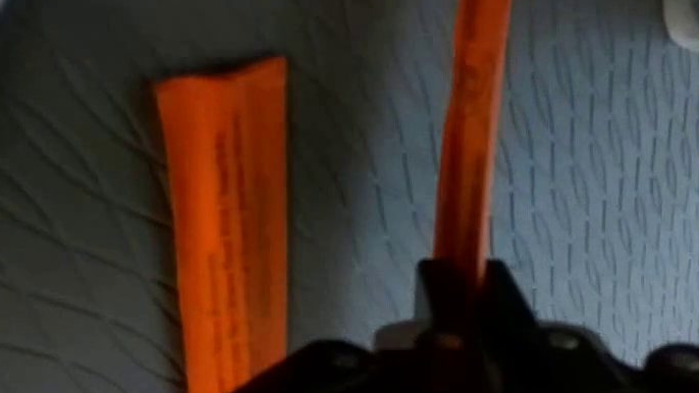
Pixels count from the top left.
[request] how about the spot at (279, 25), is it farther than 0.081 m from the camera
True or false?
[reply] True.
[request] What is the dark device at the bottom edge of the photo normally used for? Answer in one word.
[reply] Gripping
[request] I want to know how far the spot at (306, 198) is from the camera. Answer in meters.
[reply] 0.172 m.
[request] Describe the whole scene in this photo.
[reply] Two long, narrow orange items that look like stick packets are seen over a grey surface patterned with lines. One is on the left, and the other is at the dark gripper near the bottom of the view. The image is somewhat blurry, and part of a pale object shows in the top right corner.
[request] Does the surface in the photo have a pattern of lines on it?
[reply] Yes, it does.
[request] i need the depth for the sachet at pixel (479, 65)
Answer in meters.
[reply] 0.145 m.
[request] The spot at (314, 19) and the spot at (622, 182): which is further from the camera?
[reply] The spot at (622, 182).
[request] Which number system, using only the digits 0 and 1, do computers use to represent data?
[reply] Binary
